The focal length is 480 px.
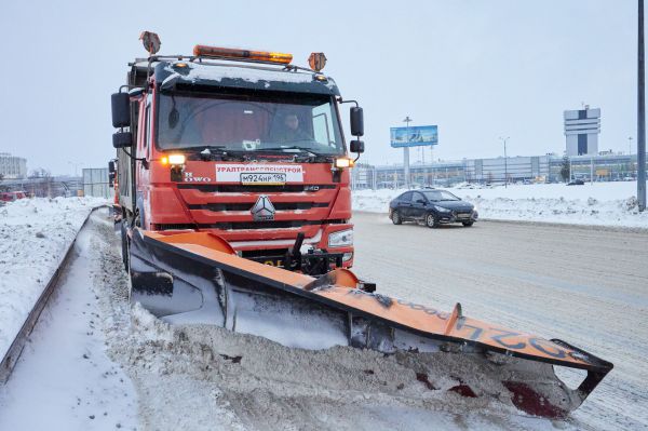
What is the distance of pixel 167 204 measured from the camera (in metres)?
4.60

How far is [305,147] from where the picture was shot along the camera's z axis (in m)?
5.34

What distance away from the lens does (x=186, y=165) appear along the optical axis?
4633mm

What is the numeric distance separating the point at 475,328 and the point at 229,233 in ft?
9.41

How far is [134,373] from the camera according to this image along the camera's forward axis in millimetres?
3541

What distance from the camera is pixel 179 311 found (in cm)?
331

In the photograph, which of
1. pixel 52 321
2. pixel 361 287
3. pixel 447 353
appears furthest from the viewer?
pixel 52 321

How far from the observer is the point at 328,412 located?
292 cm

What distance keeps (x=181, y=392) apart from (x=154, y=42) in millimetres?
4410

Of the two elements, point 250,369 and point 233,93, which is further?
point 233,93

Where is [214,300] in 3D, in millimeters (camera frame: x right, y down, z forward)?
(-717, 558, 3119)

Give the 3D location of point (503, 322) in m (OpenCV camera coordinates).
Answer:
(1.92, 1.14, 5.10)

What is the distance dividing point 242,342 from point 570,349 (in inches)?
75.1

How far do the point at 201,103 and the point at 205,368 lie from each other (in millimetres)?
2836

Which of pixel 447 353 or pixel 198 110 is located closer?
pixel 447 353

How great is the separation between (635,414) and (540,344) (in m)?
1.19

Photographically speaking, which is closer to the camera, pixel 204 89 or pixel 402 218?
pixel 204 89

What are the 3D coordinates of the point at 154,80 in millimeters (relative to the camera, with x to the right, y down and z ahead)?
(-1784, -1425, 5031)

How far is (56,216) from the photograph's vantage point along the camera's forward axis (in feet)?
68.7

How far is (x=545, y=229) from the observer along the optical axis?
15.4 meters

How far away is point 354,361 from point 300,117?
3317 millimetres

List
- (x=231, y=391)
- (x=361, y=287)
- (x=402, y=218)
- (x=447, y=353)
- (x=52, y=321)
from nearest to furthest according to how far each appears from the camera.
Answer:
(x=447, y=353) → (x=231, y=391) → (x=361, y=287) → (x=52, y=321) → (x=402, y=218)

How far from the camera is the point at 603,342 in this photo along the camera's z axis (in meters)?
4.45
